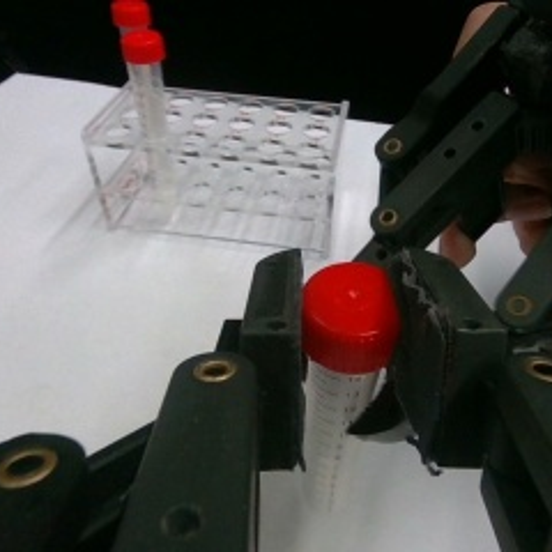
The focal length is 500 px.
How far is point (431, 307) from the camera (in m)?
0.079
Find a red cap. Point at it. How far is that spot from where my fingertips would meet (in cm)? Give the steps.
Where the fingertips would meet: pixel (349, 305), depth ≈ 11.2 cm
Red cap: pixel (353, 325), depth ≈ 8.6 cm
Ahead = object depth − fingertip depth = 8.6 − 11.2 = -2.6 cm
Right of the fingertips ≈ -0.2 cm
Down from the fingertips ≈ 0.2 cm
Distance = √(ahead² + right² + down²) = √((-2.6)² + (-0.2)² + 0.2²) = 2.6 cm
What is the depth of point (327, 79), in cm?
86.4
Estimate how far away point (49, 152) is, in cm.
40.9
